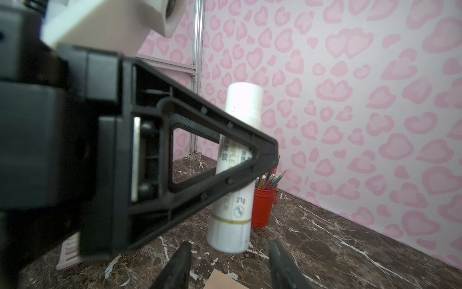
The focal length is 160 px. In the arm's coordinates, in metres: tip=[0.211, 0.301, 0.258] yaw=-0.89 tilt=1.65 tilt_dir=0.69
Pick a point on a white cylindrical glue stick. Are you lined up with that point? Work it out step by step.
White cylindrical glue stick: pixel (228, 235)
Where the gripper would land, going straight down: (227, 237)
Error right in the image ≈ 0.000 m
Error up in the image ≈ -0.004 m
Image right, in the arm's axes = (cos(yaw), sin(yaw)) = (cos(-0.89), sin(-0.89)) = (0.629, -0.777)
Image up, in the arm's axes = (-sin(yaw), cos(yaw)) = (0.777, 0.629)
Move = error right × image right + error up × image up = 0.000 × (0.629, -0.777) + (-0.004) × (0.777, 0.629) = (-0.003, -0.003) m
Goal = tip + move = (0.211, 0.301) + (-0.003, -0.003) = (0.208, 0.298) m
Length of the move = √((-0.003)² + (-0.003)²) = 0.004 m
Lined up (within 0.02 m)? 0.004 < 0.02, so yes
